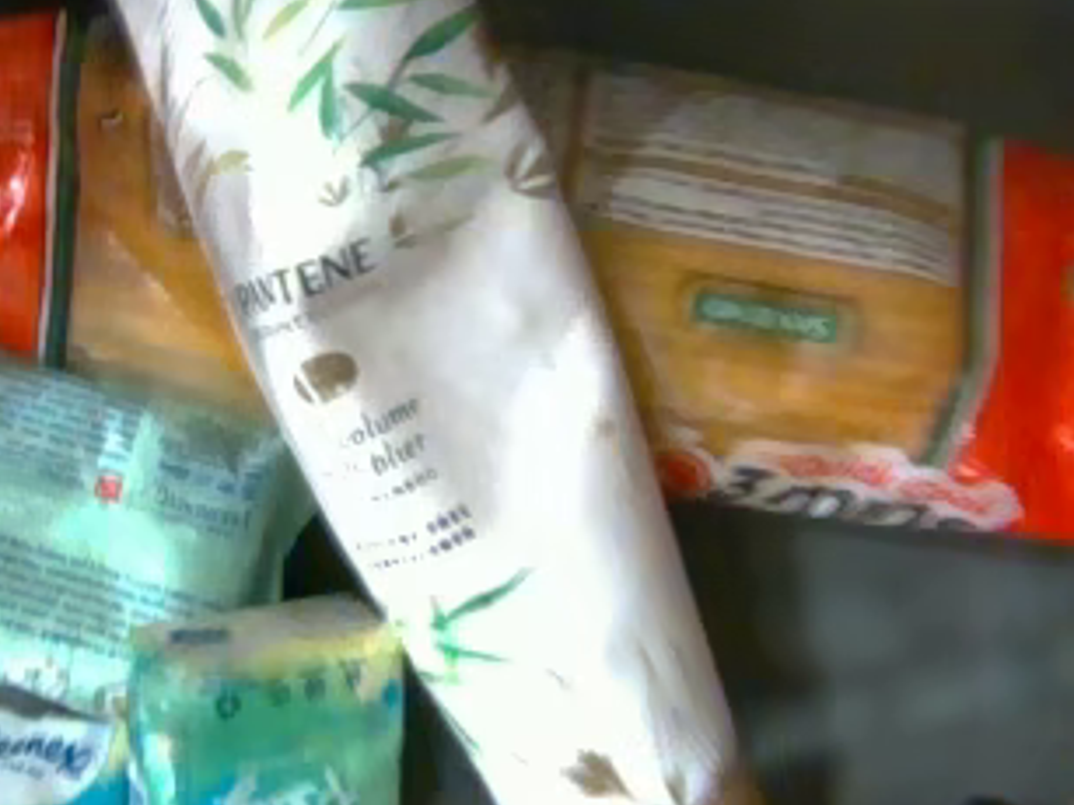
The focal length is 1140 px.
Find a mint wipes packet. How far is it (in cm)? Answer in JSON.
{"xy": [1, 523], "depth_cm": 23.1}
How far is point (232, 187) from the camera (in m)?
0.196
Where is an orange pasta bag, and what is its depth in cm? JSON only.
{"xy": [914, 295], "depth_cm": 21.0}
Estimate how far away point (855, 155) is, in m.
0.211
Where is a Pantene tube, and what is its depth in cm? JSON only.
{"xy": [425, 330], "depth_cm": 19.6}
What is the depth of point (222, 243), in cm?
20.0
